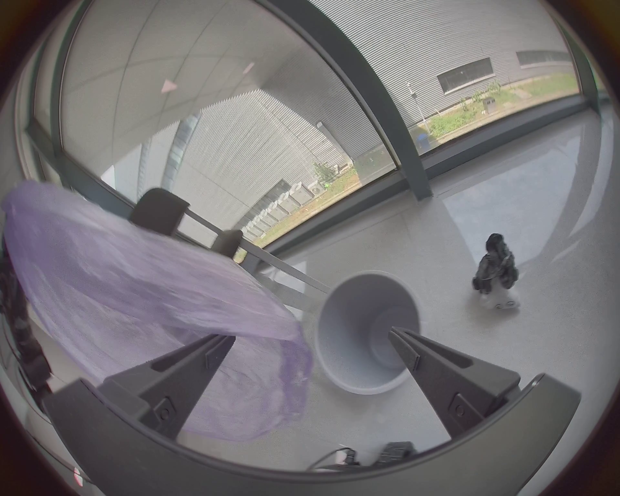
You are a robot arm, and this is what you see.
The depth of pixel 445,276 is 15.4 inches.
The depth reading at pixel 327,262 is 29.8 inches.
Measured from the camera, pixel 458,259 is 14.9 inches away.
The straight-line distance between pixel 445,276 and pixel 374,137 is 20.8 inches.
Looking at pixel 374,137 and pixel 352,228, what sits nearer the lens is pixel 374,137.
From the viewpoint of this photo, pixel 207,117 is 19.9 inches away.
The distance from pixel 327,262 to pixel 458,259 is 20.1 inches.
